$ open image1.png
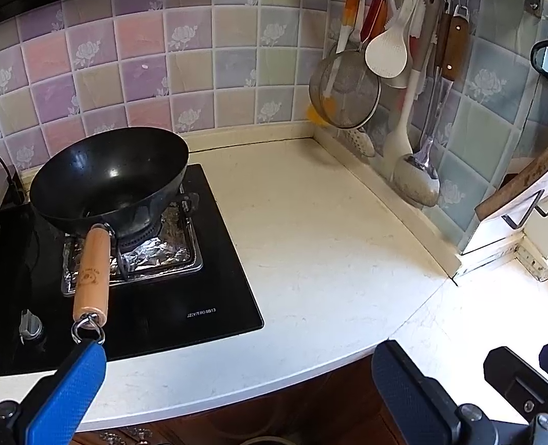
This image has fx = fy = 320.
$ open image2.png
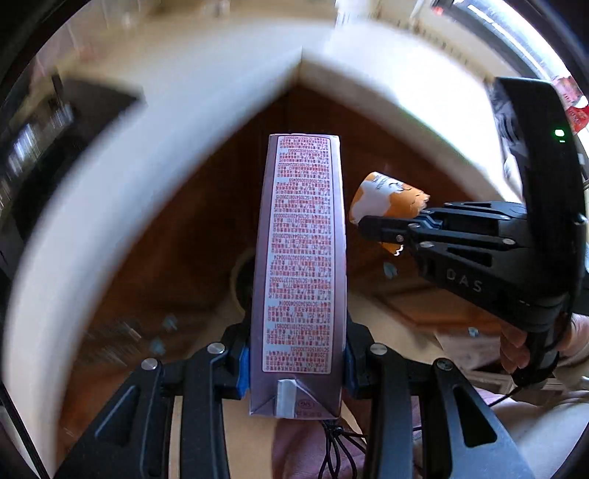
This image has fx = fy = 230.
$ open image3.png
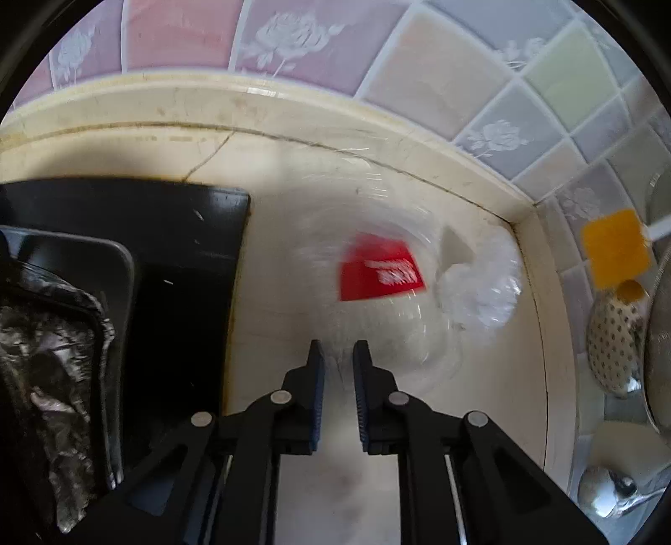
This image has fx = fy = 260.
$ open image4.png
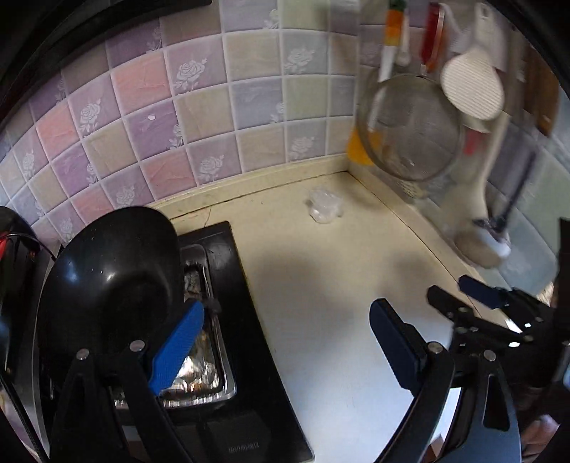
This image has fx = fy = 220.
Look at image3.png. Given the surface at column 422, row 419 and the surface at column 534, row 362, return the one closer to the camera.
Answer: surface at column 422, row 419
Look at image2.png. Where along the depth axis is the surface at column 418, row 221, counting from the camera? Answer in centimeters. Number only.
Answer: 10.2
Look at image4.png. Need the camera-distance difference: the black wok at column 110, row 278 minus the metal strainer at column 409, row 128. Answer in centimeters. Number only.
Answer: 3.3
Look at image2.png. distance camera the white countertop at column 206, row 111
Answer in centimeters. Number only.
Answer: 15.1
